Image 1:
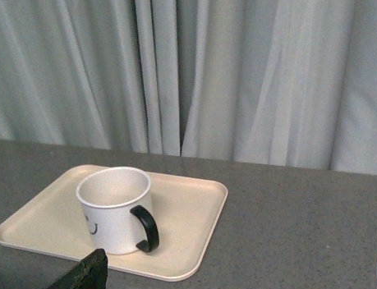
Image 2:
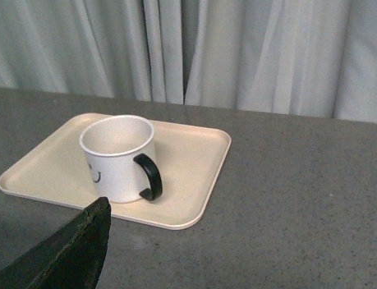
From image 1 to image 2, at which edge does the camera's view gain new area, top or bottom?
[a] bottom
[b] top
[a] bottom
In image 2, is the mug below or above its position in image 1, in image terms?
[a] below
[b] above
[b] above
